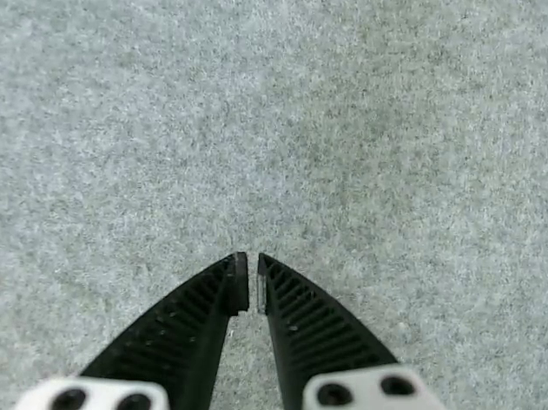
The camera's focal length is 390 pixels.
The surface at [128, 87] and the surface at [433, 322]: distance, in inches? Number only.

9.0

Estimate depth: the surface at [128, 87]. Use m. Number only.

0.209

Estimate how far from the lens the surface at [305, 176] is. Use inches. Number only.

9.2

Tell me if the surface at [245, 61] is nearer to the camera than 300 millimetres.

Yes

